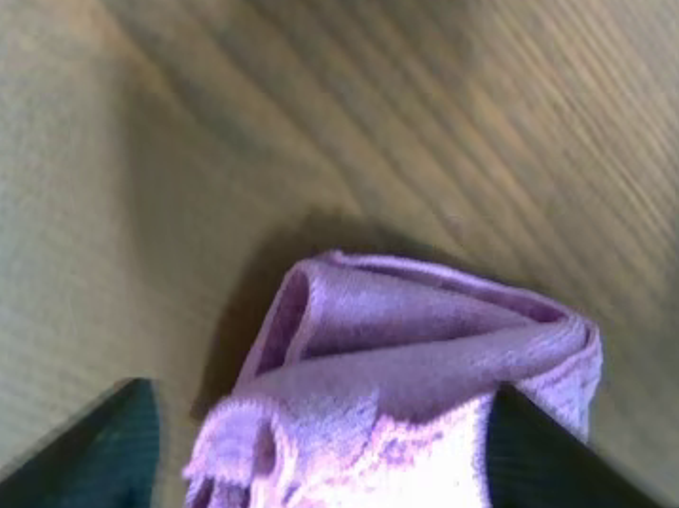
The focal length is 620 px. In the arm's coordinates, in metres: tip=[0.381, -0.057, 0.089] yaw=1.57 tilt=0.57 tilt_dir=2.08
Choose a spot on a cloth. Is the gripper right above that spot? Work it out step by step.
Cloth: at (338, 448)
Spot straight below the gripper: (147, 251)
Offset right in the picture ~ 0.032 m
Offset up in the picture ~ -0.041 m
Picture right, in the arm's axes = (cos(yaw), sin(yaw)) = (cos(1.57), sin(1.57)) = (0.001, 1.000)
Picture up, in the arm's axes = (-sin(yaw), cos(yaw)) = (-1.000, 0.001)
Move = offset right * picture right + offset up * picture up = 0.032 * (0.001, 1.000) + (-0.041) * (-1.000, 0.001) = (0.041, 0.032) m
New position = tip + move = (0.381, -0.057) + (0.041, 0.032) = (0.422, -0.025) m
Distance to move = sqrt(0.041**2 + 0.032**2) = 0.052 m
Lined up (within 0.02 m)? 0.052 >= 0.02, so no
